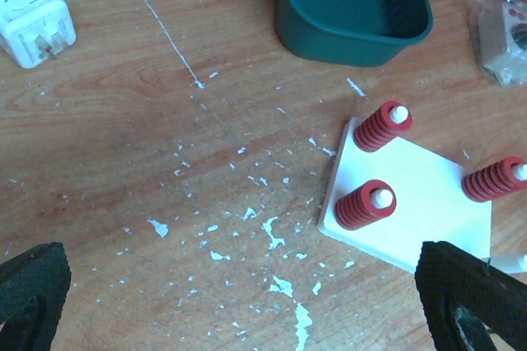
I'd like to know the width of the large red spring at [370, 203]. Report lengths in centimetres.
Roughly 2.8 centimetres.
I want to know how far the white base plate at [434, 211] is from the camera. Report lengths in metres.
Close to 0.339 metres.
